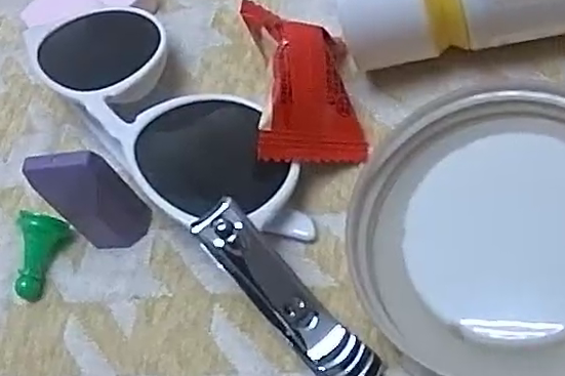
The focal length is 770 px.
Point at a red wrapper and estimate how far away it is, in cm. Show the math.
Pixel: (312, 123)
Endpoints: (297, 21), (315, 162)
Apparent size = sqrt((315 - 297)^2 + (162 - 21)^2) = 142 px
True size ≈ 3.9 cm
Depth = focal length * true size / apparent size = 770 * 3.9 / 142 = 21.1 cm
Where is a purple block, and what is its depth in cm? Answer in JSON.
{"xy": [78, 183], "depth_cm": 19.5}
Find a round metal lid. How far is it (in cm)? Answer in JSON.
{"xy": [517, 225], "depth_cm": 16.8}
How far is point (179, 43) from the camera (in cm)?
24.9
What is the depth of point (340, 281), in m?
0.194
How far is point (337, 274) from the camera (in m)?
0.195
